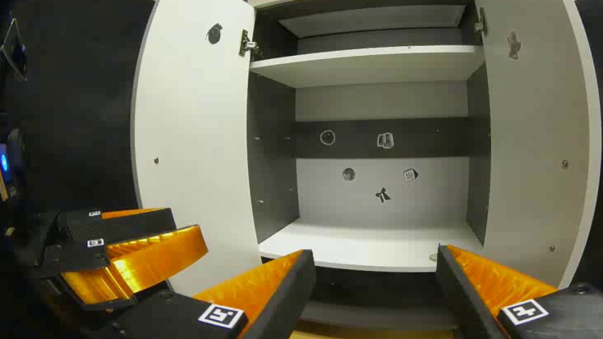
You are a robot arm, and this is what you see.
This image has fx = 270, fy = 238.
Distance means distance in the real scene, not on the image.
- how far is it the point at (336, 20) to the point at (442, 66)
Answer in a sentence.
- Going straight from the point at (336, 20) to the point at (442, 66) covers 0.318 metres.
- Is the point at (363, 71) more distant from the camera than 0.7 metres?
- No
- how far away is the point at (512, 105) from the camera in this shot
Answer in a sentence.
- Looking through the camera, the point at (512, 105) is about 0.264 metres away.
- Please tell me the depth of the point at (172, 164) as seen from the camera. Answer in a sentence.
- In this image, the depth of the point at (172, 164) is roughly 0.359 metres.
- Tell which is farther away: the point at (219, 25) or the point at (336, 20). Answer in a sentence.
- Of the point at (219, 25) and the point at (336, 20), the one with the larger depth is the point at (336, 20).
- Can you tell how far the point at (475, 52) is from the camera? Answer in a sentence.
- From where the picture was taken, the point at (475, 52) is about 0.356 metres away.
